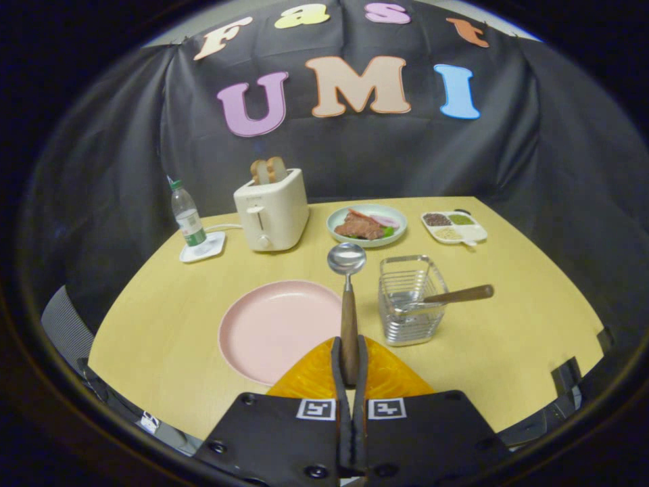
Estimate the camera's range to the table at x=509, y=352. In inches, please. about 7.6 inches
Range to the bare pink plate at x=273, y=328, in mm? about 326 millimeters
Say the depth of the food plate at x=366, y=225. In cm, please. about 50.6 centimeters
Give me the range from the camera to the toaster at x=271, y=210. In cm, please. about 46.3 centimeters
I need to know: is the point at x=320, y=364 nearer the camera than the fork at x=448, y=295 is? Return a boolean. true
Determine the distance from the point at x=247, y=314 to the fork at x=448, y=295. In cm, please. about 31.3 centimeters
